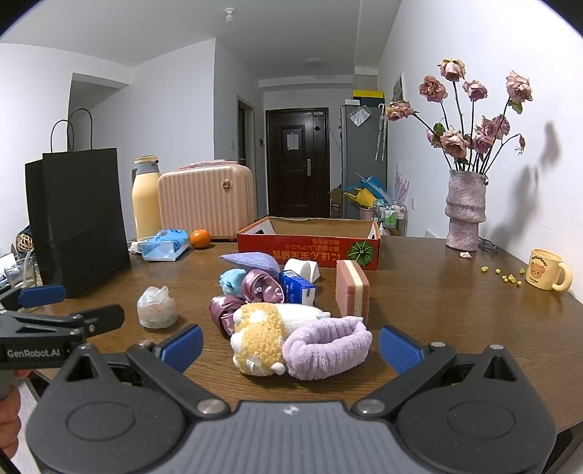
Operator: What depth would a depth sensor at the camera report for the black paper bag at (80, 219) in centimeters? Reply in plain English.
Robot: Around 48.5 centimeters.
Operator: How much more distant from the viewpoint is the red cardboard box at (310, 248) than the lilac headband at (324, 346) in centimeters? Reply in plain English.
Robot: 34.1 centimeters, approximately.
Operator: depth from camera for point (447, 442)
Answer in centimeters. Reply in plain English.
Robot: The camera is 3.9 centimeters from point (447, 442).
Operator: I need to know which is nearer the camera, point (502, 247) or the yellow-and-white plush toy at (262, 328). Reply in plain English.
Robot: That would be the yellow-and-white plush toy at (262, 328).
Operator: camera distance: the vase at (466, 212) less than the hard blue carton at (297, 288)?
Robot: No.
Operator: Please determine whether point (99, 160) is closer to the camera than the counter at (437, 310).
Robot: No.
